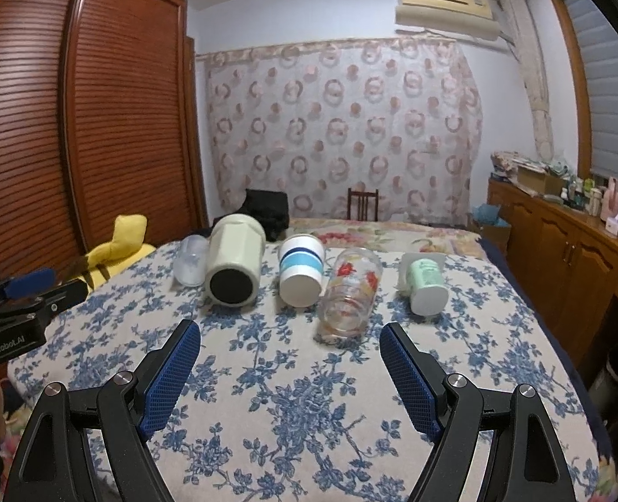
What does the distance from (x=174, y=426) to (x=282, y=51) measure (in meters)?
2.379

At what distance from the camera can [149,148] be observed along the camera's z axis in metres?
0.988

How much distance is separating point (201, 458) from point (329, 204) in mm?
2131

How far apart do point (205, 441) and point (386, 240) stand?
1.207 meters

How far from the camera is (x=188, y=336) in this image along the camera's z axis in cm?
10.0

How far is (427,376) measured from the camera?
78 millimetres

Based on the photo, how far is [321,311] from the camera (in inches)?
11.06

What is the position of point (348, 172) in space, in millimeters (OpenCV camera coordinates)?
(320, -619, 2073)

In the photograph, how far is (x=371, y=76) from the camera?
1.736 meters

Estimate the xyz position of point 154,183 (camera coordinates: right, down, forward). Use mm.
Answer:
(-692, -306, 1049)

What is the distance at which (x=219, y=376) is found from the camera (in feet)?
0.744

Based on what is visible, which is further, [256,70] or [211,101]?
[211,101]

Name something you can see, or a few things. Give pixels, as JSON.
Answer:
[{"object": "wooden cabinet", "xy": [575, 259]}]

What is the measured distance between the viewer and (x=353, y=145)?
198.6 centimetres

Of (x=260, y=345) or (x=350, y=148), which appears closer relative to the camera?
(x=260, y=345)

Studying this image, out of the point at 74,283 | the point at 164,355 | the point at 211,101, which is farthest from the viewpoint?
the point at 211,101

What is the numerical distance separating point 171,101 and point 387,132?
153.4 centimetres

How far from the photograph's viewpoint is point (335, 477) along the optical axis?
0.137 m
